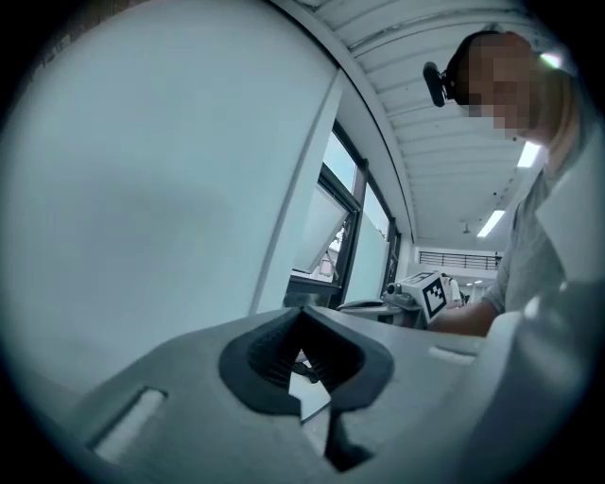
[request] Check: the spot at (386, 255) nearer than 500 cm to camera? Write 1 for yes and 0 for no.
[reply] 1
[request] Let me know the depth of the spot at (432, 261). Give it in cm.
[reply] 632.7
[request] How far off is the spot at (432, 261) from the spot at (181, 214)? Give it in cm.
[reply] 970.3
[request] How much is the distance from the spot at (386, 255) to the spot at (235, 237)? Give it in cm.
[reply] 279.5
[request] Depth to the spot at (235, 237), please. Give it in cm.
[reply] 35.3
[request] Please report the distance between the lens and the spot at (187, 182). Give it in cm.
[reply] 26.0
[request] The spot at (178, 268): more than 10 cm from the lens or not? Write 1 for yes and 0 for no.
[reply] 1
